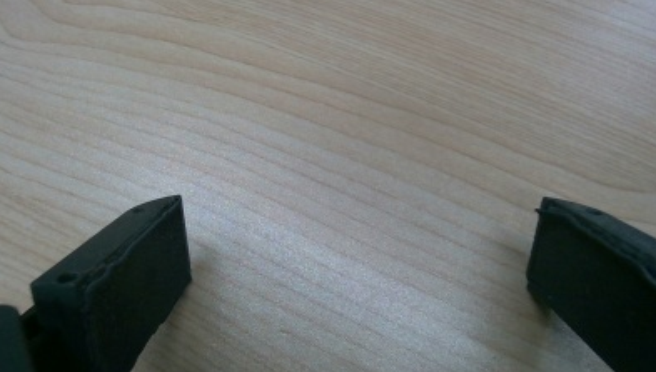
Work out how far the spot at (294, 75) is from the camera's viewpoint. -> About 13.1cm.
Which is closer to where the photo was taken from, the spot at (146, 17) or the spot at (196, 209)? -> The spot at (196, 209).
Any idea how far the spot at (309, 367) is from the spot at (294, 75)? -> About 9.5cm.
What depth does the camera see the spot at (322, 369) at? -> About 9.1cm.
